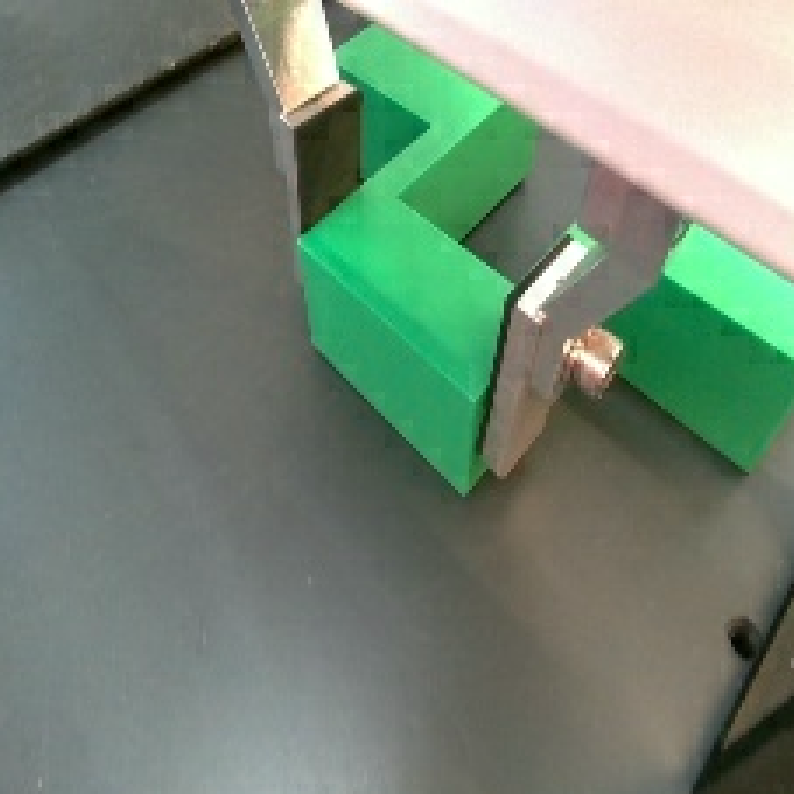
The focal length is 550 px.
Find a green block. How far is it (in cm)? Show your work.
Pixel: (410, 320)
Edge pixels: (302, 242), (492, 271)
Span in the image = √((492 - 302)² + (271 - 242)²) = 192 px
Real span ≈ 5.4 cm
Distance from the camera = focal length × real span / span in the image = 550 × 5.4 / 192 = 15.5 cm
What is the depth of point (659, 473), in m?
0.143
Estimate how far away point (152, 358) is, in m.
0.172
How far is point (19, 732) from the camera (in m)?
0.120
